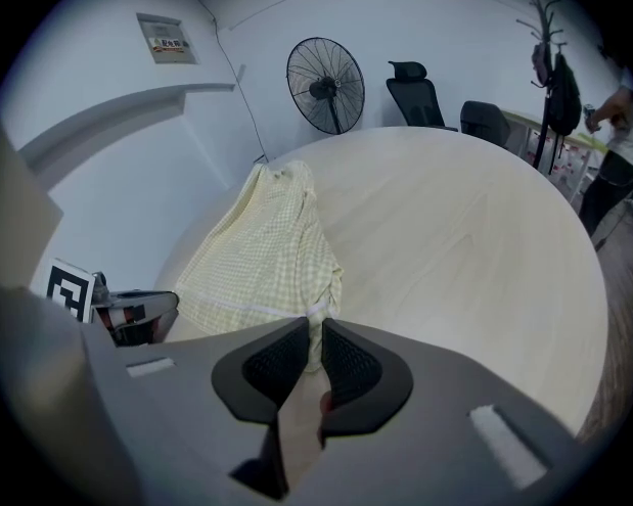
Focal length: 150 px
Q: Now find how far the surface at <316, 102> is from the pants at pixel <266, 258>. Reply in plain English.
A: ~134.6 centimeters
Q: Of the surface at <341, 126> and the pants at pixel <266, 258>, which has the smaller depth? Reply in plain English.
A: The pants at pixel <266, 258>, by the look of it.
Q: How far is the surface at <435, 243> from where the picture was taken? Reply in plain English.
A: About 12.9 centimeters.
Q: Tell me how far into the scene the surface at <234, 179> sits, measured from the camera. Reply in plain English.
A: Estimated at 110.8 centimeters.
